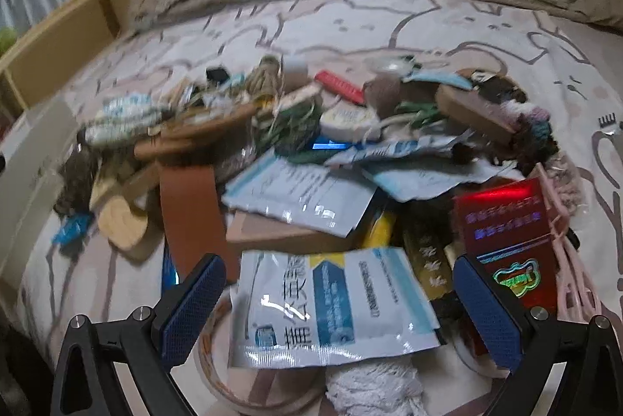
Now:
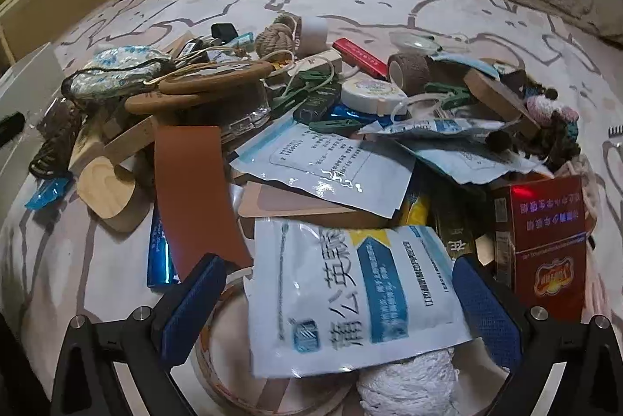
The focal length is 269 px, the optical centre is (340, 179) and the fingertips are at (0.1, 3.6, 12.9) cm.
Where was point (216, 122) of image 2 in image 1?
[211, 161]
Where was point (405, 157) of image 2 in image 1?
[369, 180]
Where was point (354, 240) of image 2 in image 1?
[311, 263]
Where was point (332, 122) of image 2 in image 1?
[309, 154]
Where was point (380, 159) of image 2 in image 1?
[344, 185]
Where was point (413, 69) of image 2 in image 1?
[380, 95]
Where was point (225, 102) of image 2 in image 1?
[220, 142]
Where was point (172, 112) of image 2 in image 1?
[174, 156]
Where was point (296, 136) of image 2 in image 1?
[275, 171]
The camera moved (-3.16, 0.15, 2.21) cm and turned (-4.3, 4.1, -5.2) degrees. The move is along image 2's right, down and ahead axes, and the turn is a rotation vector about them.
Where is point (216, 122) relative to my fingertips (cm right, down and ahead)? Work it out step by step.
Same point in image 1: (211, 161)
Lens distortion: significant, but it mostly cancels in the depth
Corrected for the turn = (211, 161) rotated by (4.3, -4.1, 5.2) degrees = (188, 126)
Disparity in x = 188 − 216 = -28 px
Pixels from centre = 188 − 340 = -152 px
Depth = (focal length × move right − pixels from centre × move ahead) / disparity = (269 × (-3.16) − (-152) × 2.21) / (-28) = (-850.04 − (-335.92)) / (-28) = -514.12 / (-28) = 18.4 cm
Right of the camera ≈ -9.4 cm
Down from the camera ≈ -4.3 cm
From the fingertips = (right, down, depth) − fingertips = (-9.4, -4.3, 18.4) − (0.1, 3.6, 12.9) = (-9.5, -7.9, 5.5) cm
Between the fingers? no
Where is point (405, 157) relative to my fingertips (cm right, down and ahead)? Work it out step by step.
Same point in image 1: (369, 180)
Lens distortion: small
Corrected for the turn = (369, 180) rotated by (4.3, -4.1, 5.2) degrees = (350, 162)
Disparity in x = 350 − 405 = -55 px
Pixels from centre = 350 − 340 = 10 px
Depth = (focal length × move right − pixels from centre × move ahead) / disparity = (269 × (-3.16) − 10 × 2.21) / (-55) = (-850.04 − 22.1) / (-55) = -872.14 / (-55) = 15.9 cm
Right of the camera = (x − centre x) × depth / focal length = (405 − 340) × 15.9 / 269 = 3.8 cm
Down from the camera = (y − centre y) × depth / focal length = (157 − 179) × 15.9 / 269 = -1.3 cm
From the fingertips = (right, down, depth) − fingertips = (3.8, -1.3, 15.9) − (0.1, 3.6, 12.9) = (3.7, -4.9, 3.0) cm
Between the fingers? no
